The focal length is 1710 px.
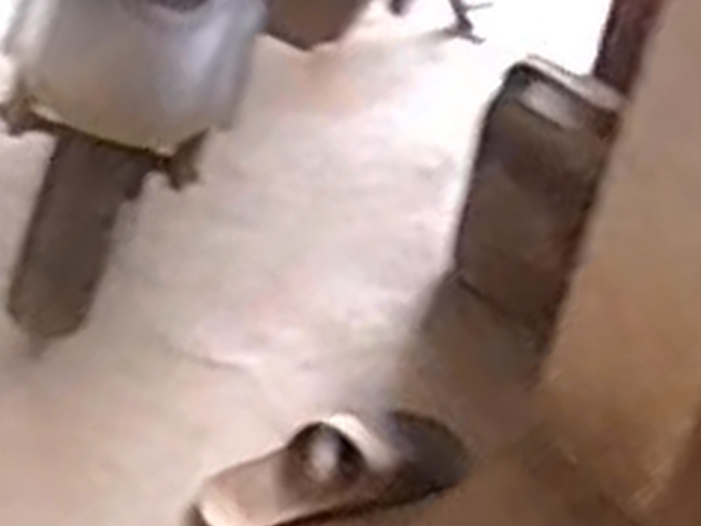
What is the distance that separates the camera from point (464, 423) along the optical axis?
1.64 meters

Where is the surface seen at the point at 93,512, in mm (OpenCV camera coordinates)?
(-227, 222, 1501)

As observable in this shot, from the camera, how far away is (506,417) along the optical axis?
1.63 metres

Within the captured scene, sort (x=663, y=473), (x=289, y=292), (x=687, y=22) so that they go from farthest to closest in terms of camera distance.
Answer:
1. (x=289, y=292)
2. (x=663, y=473)
3. (x=687, y=22)

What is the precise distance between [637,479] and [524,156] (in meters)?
0.31

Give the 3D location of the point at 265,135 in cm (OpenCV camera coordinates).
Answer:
(-8.9, -13.4, 180.1)

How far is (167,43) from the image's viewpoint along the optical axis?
4.892 feet

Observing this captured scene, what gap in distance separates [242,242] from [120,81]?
282 mm

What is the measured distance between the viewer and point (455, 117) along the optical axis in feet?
6.08

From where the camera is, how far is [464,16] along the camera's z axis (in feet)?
6.43

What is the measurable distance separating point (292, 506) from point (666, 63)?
1.704 ft

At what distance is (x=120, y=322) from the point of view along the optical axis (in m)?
1.68

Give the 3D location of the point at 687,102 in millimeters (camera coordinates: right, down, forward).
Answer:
(254, -121, 1333)

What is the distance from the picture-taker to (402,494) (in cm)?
156.9

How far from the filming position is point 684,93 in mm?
1330

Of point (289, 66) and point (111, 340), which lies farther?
point (289, 66)

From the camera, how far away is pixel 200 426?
5.198 ft

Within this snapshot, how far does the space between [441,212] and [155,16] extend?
0.43m

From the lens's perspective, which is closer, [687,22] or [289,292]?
[687,22]

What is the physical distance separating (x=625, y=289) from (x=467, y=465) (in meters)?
0.25

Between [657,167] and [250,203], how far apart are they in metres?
0.51

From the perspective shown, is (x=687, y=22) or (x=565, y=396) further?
(x=565, y=396)

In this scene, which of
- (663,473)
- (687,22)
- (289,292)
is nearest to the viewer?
(687,22)
